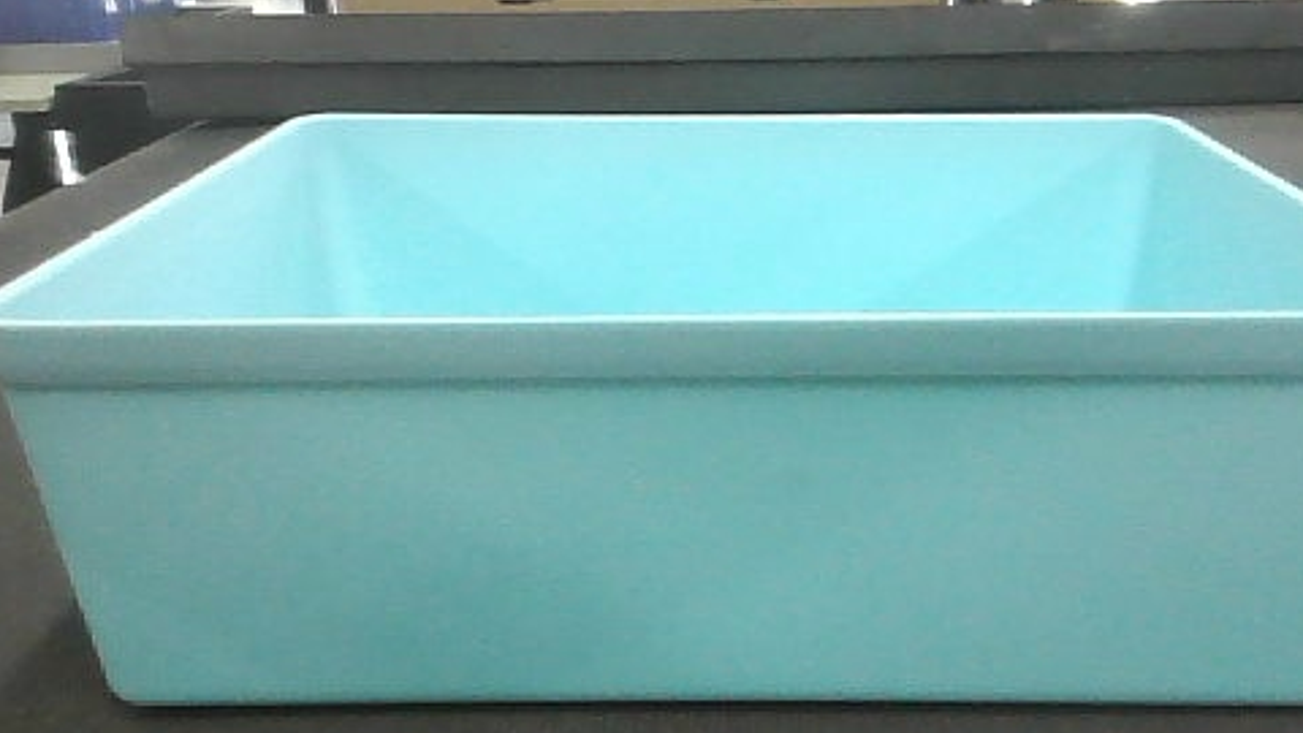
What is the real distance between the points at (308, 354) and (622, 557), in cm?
8.1
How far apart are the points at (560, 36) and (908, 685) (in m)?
0.86
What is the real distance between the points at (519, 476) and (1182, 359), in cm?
14.3
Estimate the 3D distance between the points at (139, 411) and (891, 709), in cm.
18.2
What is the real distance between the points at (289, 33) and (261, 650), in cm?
88.7
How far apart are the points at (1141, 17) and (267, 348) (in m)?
0.93
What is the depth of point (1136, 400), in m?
0.28
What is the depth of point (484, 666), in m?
0.32
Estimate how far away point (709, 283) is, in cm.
51.0
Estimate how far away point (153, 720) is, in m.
0.32
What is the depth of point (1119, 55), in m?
1.04
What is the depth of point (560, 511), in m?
0.30
